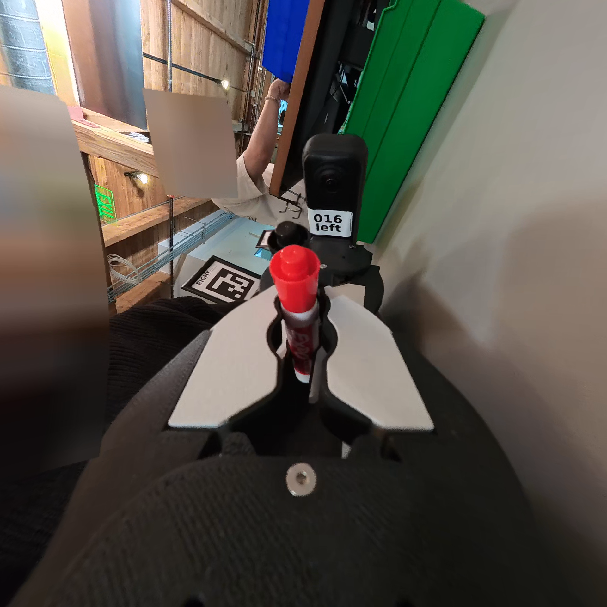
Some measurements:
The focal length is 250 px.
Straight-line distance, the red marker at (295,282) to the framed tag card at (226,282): 101cm.
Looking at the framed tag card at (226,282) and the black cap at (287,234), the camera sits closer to the black cap.
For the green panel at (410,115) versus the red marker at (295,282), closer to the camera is the red marker.
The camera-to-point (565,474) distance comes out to 7cm.
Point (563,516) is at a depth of 7cm.
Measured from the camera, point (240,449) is 6cm away.
